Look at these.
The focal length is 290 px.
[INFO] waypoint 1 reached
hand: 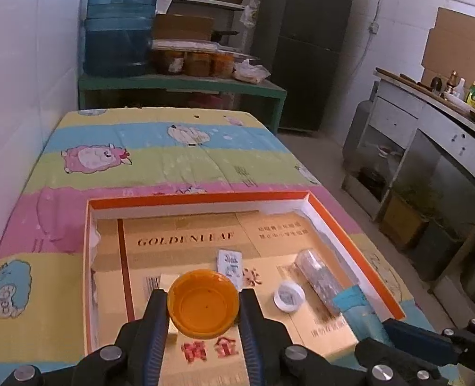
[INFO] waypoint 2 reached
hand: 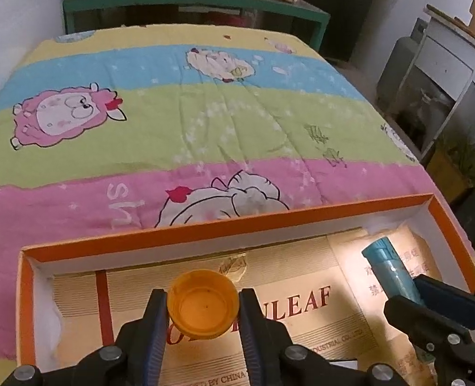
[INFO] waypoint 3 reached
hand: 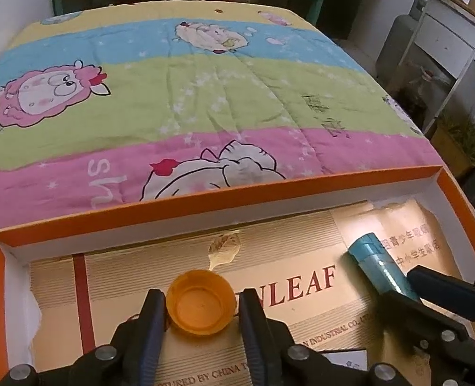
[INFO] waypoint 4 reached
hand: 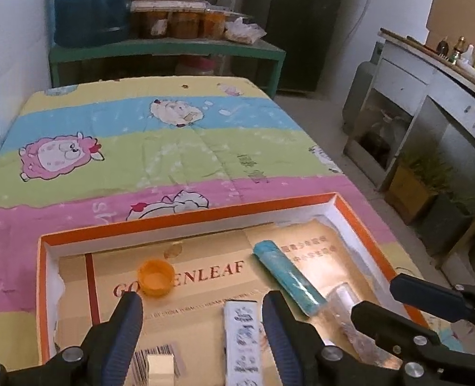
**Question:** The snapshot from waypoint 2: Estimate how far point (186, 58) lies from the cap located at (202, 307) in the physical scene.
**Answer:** Approximately 33.0cm.

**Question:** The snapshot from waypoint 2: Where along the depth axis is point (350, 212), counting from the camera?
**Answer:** About 18.4cm.

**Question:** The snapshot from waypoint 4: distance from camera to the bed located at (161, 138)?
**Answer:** About 38.4cm.

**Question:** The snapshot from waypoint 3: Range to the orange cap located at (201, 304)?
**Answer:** The orange cap located at (201, 304) sits about 11.5cm away.

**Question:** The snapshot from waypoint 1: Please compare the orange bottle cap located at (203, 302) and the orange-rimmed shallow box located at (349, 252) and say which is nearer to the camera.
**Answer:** The orange bottle cap sits closer.

